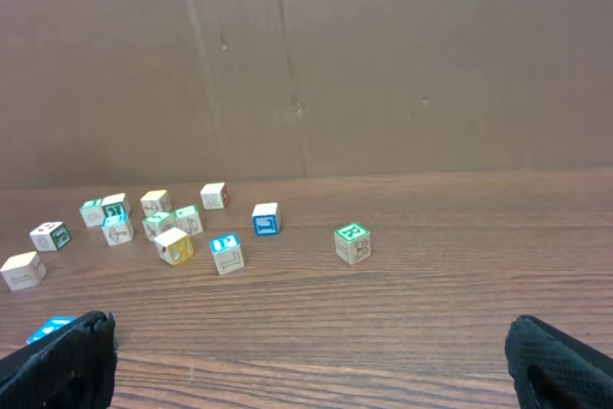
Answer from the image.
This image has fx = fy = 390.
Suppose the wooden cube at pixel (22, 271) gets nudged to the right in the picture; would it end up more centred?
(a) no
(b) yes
b
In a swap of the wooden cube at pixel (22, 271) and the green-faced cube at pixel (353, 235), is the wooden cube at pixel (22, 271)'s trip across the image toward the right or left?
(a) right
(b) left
a
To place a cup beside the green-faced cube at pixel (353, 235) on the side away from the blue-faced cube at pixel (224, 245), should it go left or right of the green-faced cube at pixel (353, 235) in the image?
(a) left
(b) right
b
